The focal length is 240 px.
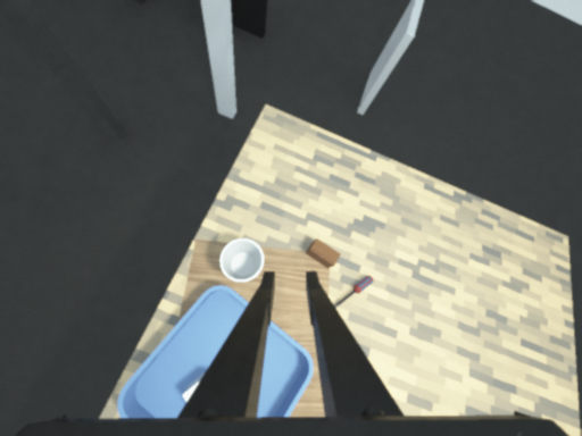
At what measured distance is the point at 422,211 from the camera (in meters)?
0.622

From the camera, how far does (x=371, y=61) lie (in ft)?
6.842

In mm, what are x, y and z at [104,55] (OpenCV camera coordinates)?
(-1282, -1119, 1631)

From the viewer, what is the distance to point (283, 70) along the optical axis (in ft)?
6.153

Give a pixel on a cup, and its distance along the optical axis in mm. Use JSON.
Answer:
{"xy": [241, 260], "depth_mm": 499}

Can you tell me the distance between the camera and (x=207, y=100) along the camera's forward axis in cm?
167.0

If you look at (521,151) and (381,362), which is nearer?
(381,362)

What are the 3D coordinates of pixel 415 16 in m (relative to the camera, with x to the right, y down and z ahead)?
(0.710, -1.152, 1.357)

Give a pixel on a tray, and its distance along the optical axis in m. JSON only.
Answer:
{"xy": [199, 352], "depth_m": 0.438}

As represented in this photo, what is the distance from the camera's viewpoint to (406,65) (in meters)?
2.155

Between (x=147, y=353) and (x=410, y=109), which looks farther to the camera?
(x=410, y=109)

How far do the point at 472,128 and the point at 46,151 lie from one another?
3089 millimetres

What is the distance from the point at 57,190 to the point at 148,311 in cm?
85.7

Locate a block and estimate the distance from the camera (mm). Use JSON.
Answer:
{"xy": [323, 253], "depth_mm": 493}

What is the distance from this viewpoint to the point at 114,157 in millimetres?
1434

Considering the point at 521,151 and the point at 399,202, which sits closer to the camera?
the point at 399,202

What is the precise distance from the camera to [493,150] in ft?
6.657

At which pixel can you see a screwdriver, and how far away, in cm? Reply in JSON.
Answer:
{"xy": [357, 288], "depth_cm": 51.0}

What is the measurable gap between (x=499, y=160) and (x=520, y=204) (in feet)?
1.314

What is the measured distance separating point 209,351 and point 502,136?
109.79 inches

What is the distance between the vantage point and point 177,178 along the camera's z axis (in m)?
1.464
